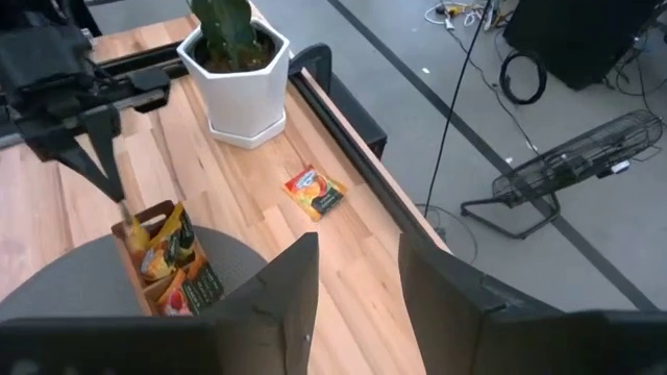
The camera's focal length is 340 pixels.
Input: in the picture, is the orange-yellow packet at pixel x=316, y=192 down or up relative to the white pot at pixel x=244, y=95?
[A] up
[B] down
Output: [B]
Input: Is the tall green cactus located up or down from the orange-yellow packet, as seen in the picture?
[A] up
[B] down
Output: [A]
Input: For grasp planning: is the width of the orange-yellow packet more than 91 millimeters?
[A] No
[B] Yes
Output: [A]
